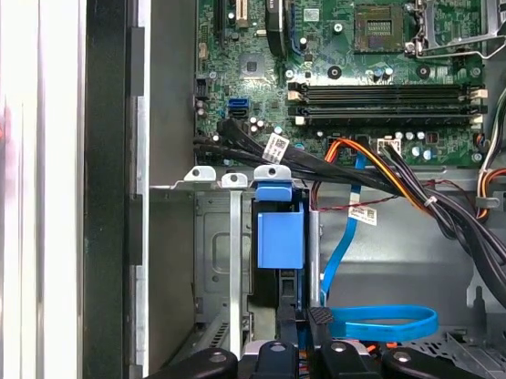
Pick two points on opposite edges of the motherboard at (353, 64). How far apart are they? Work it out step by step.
Actual size: about 24.5 cm
Endpoints: (197, 64), (482, 64)
Apparent size = 482 - 197 = 285 px
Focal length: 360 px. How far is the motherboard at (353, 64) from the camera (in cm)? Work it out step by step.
Distance from the camera = focal length * actual size / apparent size = 360 * 24.5 / 285 = 30.9 cm
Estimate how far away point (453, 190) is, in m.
0.310
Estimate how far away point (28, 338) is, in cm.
33.9
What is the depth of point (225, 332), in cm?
28.7
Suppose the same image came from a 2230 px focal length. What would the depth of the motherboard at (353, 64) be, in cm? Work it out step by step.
Distance from the camera = focal length * actual size / apparent size = 2230 * 24.5 / 285 = 191.7 cm
